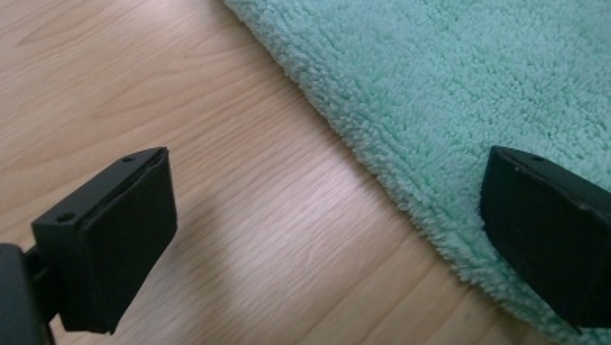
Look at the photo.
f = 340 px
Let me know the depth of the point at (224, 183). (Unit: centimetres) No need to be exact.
About 11 cm.

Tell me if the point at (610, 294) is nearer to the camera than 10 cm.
Yes

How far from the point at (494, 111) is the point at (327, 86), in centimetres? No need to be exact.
It comes to 5 cm.

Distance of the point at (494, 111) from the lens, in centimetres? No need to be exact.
Estimated at 10 cm.

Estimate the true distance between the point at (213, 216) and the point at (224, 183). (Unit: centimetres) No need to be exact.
Looks like 1 cm.

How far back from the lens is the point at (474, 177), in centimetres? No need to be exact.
I'd estimate 9 cm.

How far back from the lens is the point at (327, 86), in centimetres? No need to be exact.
About 10 cm.

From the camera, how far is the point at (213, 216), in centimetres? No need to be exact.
Depth: 11 cm.

